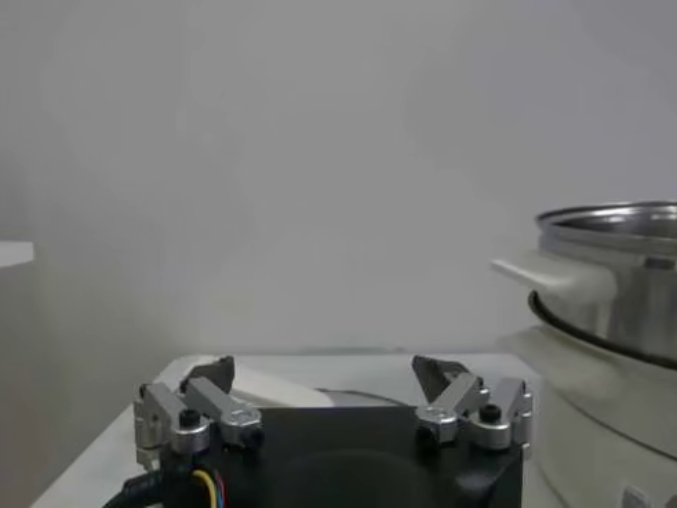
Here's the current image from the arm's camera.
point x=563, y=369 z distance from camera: 29.6 cm
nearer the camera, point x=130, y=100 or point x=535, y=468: point x=535, y=468
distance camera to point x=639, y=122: 60.7 cm
